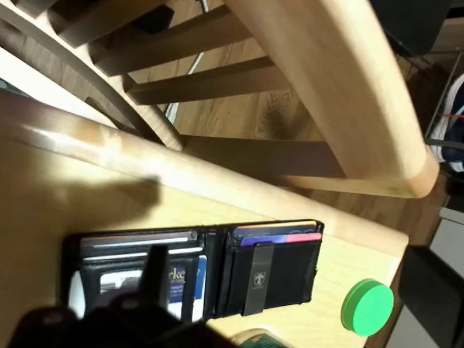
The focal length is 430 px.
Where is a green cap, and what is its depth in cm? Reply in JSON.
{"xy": [367, 307], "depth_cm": 45.1}
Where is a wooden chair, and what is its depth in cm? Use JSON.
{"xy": [340, 88], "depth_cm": 26.0}
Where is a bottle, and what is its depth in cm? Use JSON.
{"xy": [264, 347], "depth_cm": 38.1}
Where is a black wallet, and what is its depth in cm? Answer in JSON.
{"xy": [288, 275], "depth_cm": 38.8}
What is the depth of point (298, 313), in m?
0.425
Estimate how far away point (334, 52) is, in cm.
23.7
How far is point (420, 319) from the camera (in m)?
0.146
